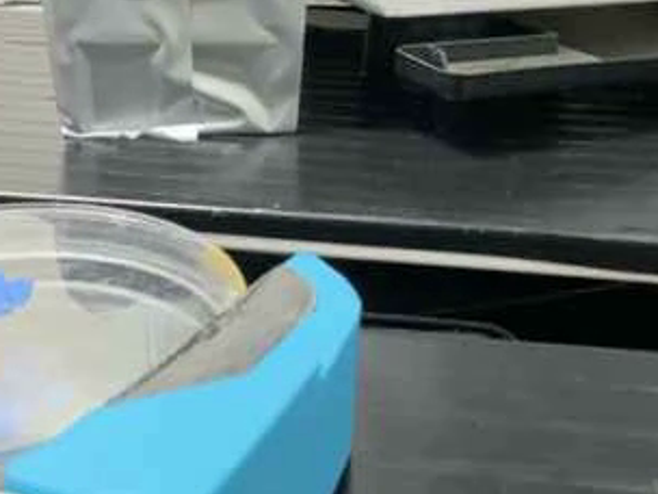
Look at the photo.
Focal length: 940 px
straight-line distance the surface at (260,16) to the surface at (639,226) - 5.7 in
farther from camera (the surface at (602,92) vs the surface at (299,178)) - The surface at (602,92)
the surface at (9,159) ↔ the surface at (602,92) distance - 9.4 in
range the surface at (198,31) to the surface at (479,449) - 8.3 in
